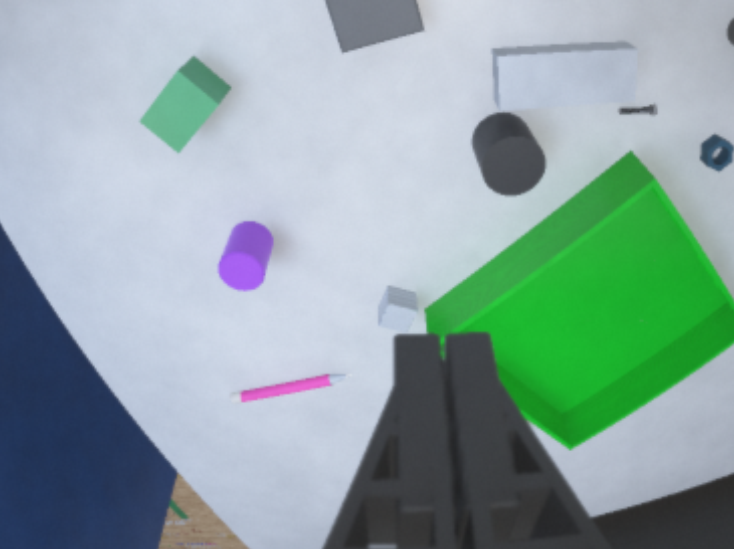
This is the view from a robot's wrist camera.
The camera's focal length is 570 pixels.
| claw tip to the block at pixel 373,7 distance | 8 in |
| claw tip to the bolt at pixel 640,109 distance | 10 in |
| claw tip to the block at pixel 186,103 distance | 8 in |
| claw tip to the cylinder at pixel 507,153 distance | 7 in |
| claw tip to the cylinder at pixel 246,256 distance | 9 in |
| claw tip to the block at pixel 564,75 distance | 8 in |
